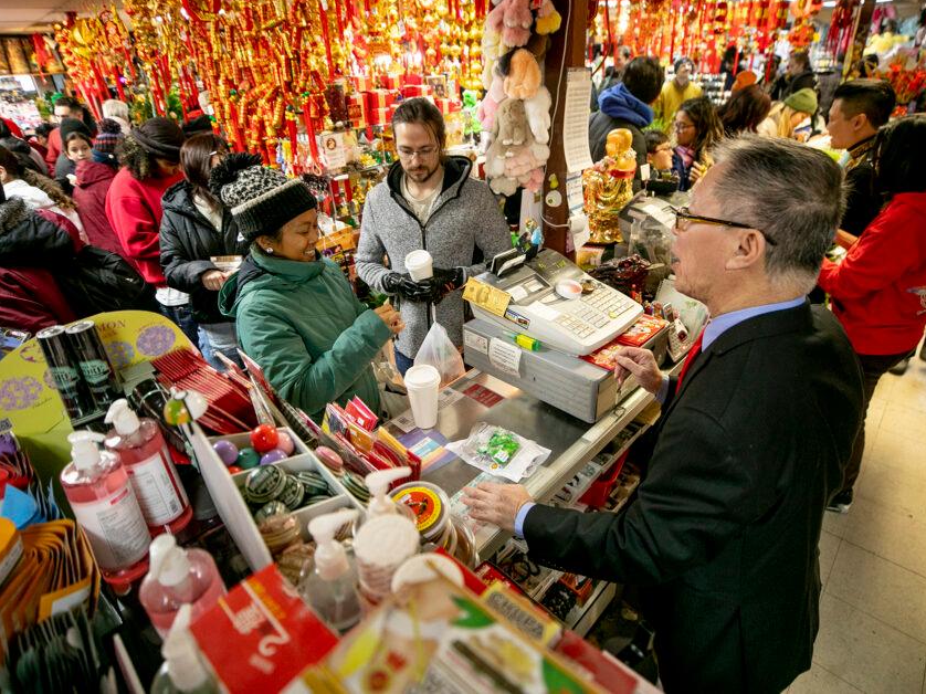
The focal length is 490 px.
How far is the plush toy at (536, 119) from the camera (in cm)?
217.6
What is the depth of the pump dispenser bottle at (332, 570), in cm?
65.8
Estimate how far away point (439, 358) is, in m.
1.854
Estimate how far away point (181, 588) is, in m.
0.634
